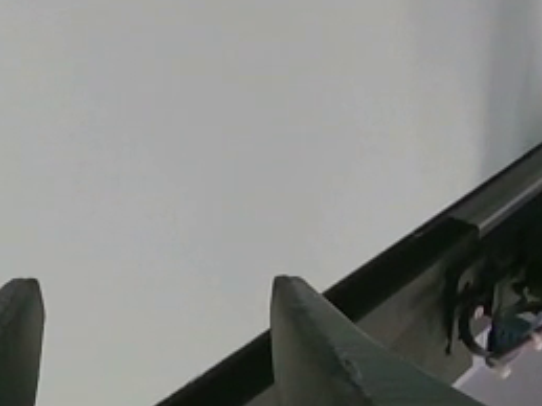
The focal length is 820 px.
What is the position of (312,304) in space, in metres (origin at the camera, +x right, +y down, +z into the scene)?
(0.006, 0.015, 0.129)

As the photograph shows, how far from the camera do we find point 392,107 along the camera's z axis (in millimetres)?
402

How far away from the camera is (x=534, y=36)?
485 millimetres

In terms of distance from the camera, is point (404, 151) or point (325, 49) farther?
point (404, 151)

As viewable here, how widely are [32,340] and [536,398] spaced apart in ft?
2.158

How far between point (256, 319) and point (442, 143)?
147 millimetres

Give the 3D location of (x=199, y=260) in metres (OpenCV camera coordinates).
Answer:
(-0.031, 0.023, 0.336)

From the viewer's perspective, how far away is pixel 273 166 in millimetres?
351

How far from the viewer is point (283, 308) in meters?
0.137

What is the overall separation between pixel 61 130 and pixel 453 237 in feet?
1.004

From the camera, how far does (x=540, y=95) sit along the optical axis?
1.702 ft

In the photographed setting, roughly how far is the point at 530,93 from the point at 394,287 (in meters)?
0.146

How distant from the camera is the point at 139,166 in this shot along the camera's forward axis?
0.292m

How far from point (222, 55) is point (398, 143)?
0.471 ft

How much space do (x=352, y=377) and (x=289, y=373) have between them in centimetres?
3.3

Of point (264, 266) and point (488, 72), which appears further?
point (488, 72)

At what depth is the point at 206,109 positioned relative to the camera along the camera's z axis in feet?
1.006

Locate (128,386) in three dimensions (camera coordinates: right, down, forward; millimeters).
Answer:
(-60, 75, 332)

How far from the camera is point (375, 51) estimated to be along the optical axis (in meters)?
0.374

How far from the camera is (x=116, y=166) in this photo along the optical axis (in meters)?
0.283
